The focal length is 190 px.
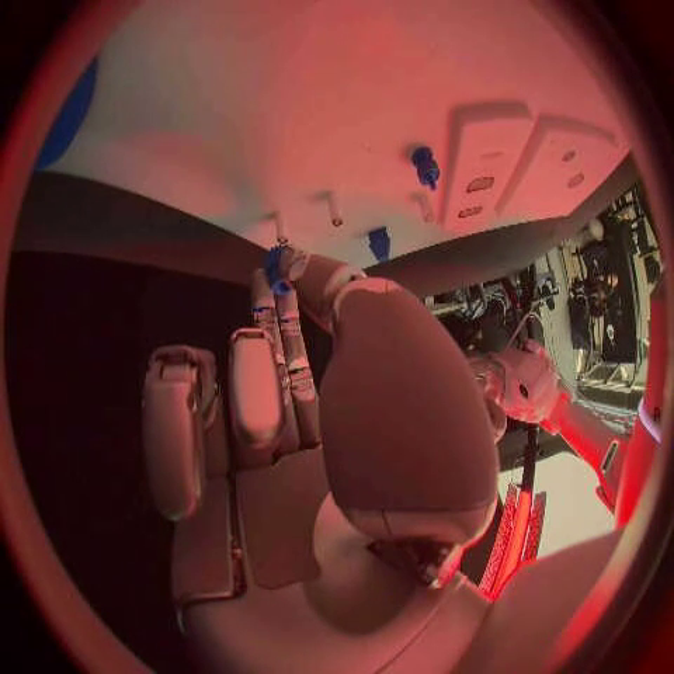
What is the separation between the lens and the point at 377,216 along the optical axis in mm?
152

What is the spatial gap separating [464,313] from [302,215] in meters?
1.59

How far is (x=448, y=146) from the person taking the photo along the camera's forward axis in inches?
3.21

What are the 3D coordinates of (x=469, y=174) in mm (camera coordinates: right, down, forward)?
(98, -92, 93)

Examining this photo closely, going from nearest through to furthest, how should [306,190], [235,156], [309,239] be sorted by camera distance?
1. [235,156]
2. [306,190]
3. [309,239]

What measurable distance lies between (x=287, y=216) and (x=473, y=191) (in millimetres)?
152

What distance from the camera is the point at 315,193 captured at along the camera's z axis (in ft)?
0.38

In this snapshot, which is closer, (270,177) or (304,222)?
(270,177)

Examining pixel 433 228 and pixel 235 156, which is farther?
pixel 433 228

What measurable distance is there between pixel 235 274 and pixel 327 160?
17.2cm

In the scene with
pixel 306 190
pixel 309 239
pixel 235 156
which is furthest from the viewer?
pixel 309 239

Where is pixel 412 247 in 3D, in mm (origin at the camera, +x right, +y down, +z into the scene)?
(104, -92, 220)

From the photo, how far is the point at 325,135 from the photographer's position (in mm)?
76

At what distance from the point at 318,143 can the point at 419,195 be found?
0.09m

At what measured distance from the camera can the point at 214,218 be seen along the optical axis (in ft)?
0.36

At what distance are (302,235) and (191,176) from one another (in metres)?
0.10

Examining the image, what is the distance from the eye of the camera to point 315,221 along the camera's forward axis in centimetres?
14.5

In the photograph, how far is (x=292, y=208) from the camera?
125 mm

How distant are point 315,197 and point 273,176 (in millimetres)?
34

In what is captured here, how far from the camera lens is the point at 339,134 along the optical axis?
0.08 m

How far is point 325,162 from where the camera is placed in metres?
0.09

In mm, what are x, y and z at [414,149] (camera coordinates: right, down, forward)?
(51, -91, 87)

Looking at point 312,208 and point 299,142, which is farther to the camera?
point 312,208
